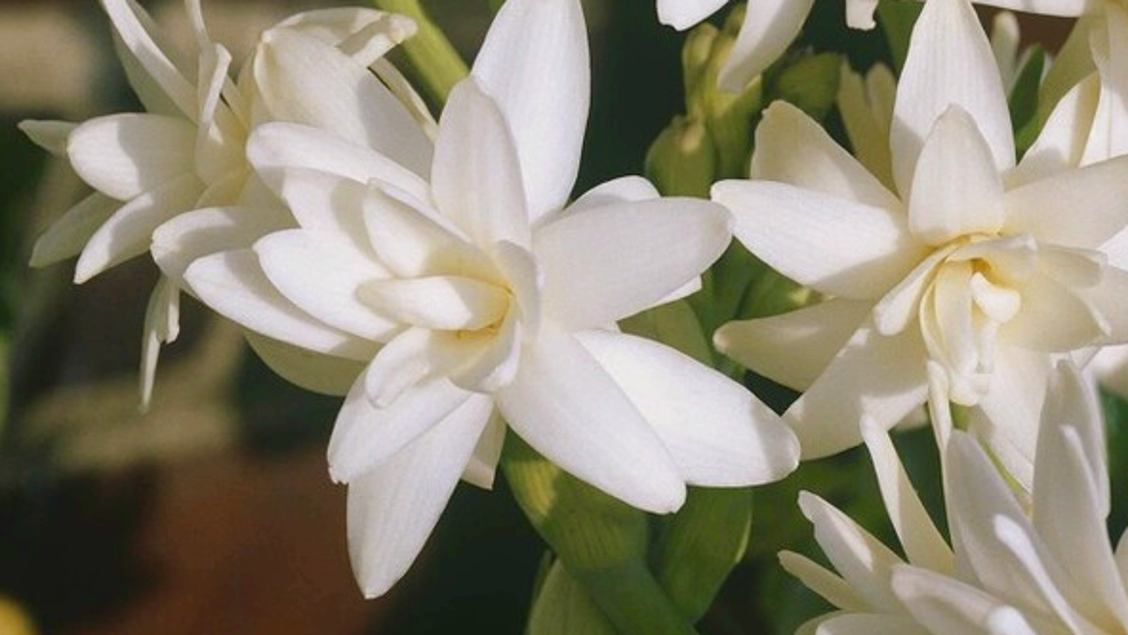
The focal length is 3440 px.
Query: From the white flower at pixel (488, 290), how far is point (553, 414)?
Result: 1.4 cm.
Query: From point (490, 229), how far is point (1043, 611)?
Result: 5.3 cm.
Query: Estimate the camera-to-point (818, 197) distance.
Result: 28.4 cm.
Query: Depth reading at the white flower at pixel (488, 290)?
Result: 27.8 cm.
